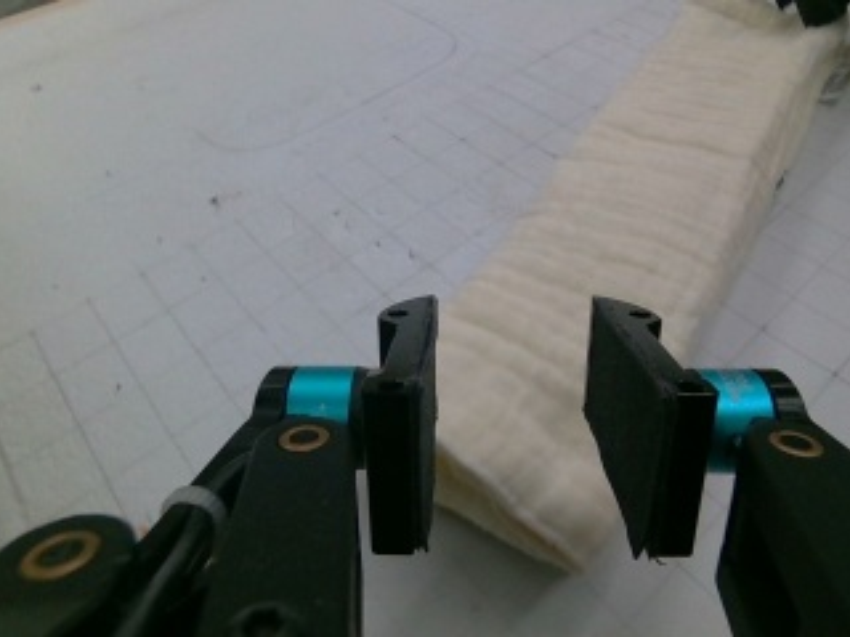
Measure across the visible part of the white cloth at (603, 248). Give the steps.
Actual size ≈ 6.7 cm
Endpoints: (530, 213), (714, 302)
Size in pixels = √((714 - 530)² + (302 - 213)²) = 204 px
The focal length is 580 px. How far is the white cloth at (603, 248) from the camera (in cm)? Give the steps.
Depth = focal length × actual size / size in pixels = 580 × 6.7 / 204 = 19.0 cm
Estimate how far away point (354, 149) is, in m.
0.25
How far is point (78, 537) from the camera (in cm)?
5.5
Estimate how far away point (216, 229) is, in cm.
22.3
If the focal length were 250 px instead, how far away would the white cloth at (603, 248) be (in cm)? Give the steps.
Depth = focal length × actual size / size in pixels = 250 × 6.7 / 204 = 8.2 cm
